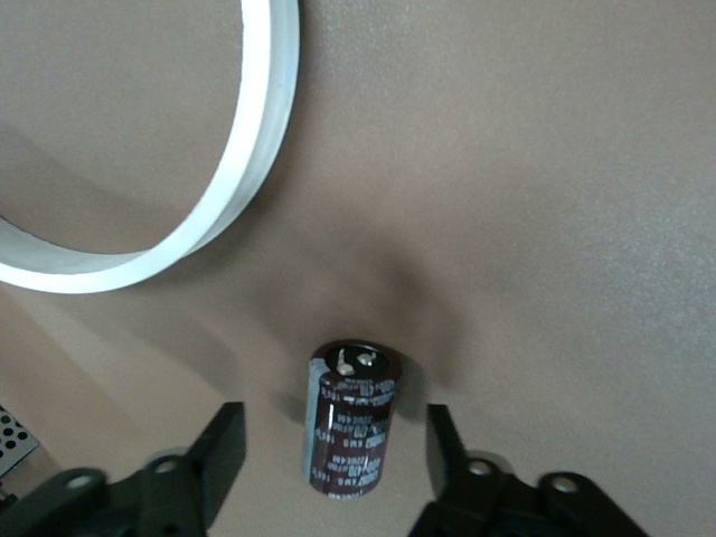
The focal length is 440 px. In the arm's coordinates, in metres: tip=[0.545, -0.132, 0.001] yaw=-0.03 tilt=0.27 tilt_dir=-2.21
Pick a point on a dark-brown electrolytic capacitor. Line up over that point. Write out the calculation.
Dark-brown electrolytic capacitor: pixel (352, 416)
Spot straight below the gripper: (334, 437)
Offset right in the image ≈ 0.011 m
Offset up in the image ≈ 0.026 m
Image right, in the arm's axes = (cos(yaw), sin(yaw)) = (cos(-0.03), sin(-0.03)) = (1.000, -0.030)
Image up, in the arm's axes = (-sin(yaw), cos(yaw)) = (0.030, 1.000)
Move = offset right × image right + offset up × image up = 0.011 × (1.000, -0.030) + 0.026 × (0.030, 1.000) = (0.012, 0.026) m
New position = tip + move = (0.545, -0.132) + (0.012, 0.026) = (0.557, -0.106) m
Length of the move = √(0.012² + 0.026²) = 0.029 m
Already lined up (within 0.02 m)? 0.029 ≥ 0.02, so no
